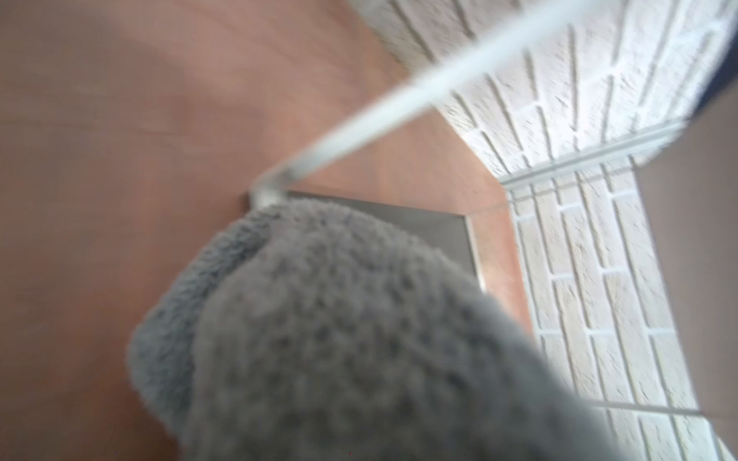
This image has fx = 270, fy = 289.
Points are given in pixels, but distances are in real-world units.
The distance separating the spot at (252, 37) and the spot at (651, 442) is roughly 87.0 centimetres.
The camera's distance to the spot at (252, 37) comes out to 13.7 centimetres.
Going straight from the spot at (642, 116) to the spot at (153, 39) covers 67.9 centimetres.
Between the spot at (63, 90) and the spot at (642, 116), the one that comes first in depth is the spot at (63, 90).
